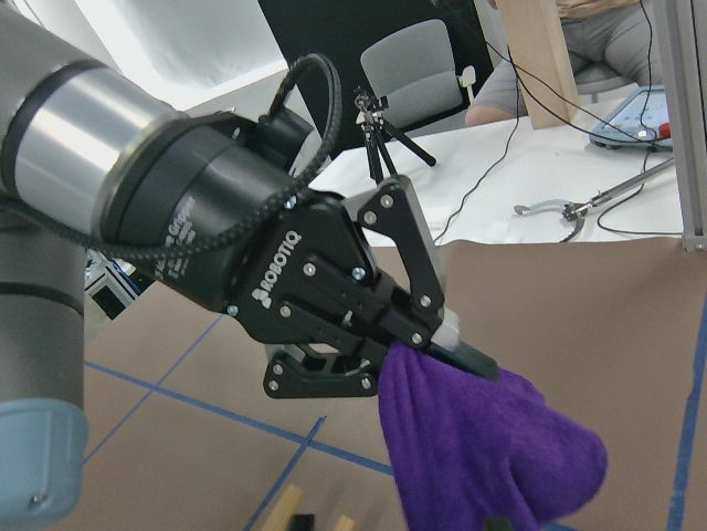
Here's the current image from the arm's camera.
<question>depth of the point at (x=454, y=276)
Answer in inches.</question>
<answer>31.3 inches</answer>
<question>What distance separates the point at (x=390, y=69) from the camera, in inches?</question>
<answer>99.7 inches</answer>
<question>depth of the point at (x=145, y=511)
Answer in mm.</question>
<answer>687 millimeters</answer>
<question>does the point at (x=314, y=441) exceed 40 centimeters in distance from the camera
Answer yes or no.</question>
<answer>yes</answer>
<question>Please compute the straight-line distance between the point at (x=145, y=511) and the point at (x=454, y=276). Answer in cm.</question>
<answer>55.0 centimeters</answer>
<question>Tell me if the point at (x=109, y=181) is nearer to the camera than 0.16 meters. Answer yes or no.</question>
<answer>no</answer>
